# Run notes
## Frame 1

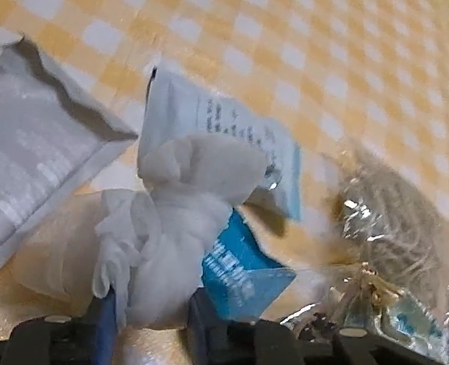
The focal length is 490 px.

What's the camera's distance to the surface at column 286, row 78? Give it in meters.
about 0.321 m
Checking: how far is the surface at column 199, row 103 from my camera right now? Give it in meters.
about 0.257 m
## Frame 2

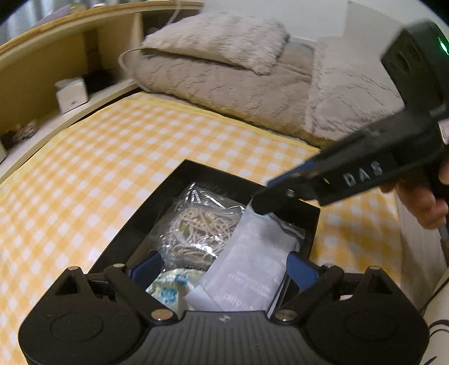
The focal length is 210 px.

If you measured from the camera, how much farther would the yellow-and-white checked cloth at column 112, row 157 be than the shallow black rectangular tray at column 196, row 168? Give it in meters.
about 0.088 m
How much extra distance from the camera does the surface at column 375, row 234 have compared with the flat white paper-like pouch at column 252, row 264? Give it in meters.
about 0.088 m
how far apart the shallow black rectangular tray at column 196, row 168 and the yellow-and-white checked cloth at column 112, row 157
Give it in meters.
about 0.201 m
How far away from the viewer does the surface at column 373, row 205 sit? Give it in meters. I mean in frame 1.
about 0.271 m
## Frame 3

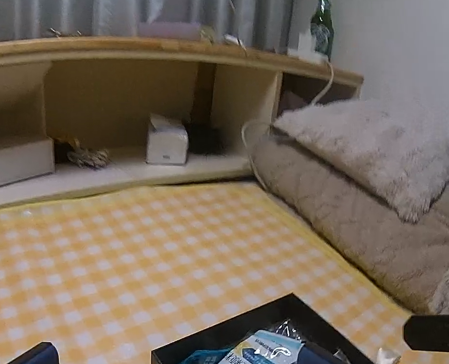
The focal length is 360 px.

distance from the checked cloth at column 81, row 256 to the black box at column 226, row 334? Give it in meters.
about 0.266 m
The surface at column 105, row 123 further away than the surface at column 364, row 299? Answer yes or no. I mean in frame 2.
yes
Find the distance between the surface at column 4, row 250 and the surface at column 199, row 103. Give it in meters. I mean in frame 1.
about 0.136 m
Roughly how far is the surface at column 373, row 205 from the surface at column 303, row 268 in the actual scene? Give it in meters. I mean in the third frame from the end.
about 0.055 m
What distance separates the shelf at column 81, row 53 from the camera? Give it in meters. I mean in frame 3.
about 0.563 m
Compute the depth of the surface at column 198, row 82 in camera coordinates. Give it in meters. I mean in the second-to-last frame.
about 0.449 m
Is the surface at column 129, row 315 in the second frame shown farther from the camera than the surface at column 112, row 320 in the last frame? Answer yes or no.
no
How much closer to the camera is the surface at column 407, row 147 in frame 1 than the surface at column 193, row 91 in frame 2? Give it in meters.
0.088 m
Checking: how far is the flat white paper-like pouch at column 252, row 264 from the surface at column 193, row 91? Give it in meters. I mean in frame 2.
about 0.440 m
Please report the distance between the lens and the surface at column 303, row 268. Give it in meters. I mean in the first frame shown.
about 0.259 m
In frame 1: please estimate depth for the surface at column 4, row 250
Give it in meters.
about 0.158 m
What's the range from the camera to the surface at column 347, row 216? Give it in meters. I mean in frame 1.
about 0.275 m
